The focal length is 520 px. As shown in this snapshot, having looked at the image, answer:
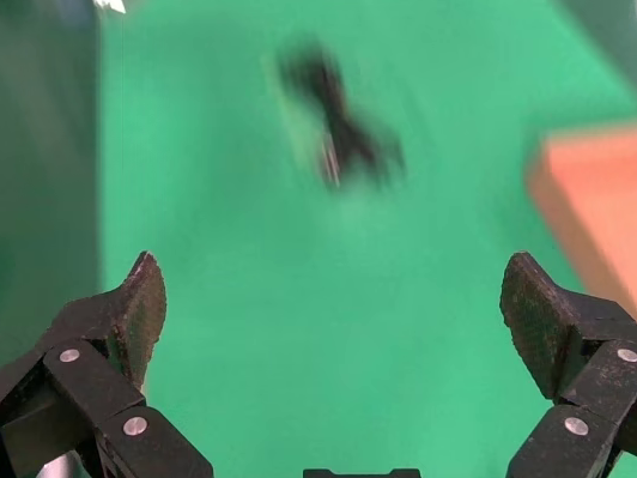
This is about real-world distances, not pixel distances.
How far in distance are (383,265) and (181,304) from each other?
0.16 metres

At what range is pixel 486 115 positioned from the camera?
539 mm

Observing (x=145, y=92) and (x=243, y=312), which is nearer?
(x=243, y=312)

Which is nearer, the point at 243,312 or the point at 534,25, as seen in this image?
the point at 243,312

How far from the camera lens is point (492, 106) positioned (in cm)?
54.8

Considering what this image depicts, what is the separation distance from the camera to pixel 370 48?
0.58 m

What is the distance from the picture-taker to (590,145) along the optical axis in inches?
19.17

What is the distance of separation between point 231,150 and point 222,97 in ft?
0.23

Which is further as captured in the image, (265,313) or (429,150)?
(429,150)

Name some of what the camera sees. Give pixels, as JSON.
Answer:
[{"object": "blurred dark cable", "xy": [340, 122]}]

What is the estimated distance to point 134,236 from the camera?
0.41 m

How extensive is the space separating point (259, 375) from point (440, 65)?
398 millimetres

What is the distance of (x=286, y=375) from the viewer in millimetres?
366

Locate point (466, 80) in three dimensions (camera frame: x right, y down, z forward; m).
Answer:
(0.158, -0.170, 0.566)

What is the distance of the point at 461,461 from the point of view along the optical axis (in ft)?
1.14

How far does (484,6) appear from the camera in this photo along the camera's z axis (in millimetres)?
655

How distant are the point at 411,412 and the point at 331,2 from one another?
482 millimetres

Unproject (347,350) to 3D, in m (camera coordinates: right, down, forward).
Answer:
(0.021, 0.081, 0.381)
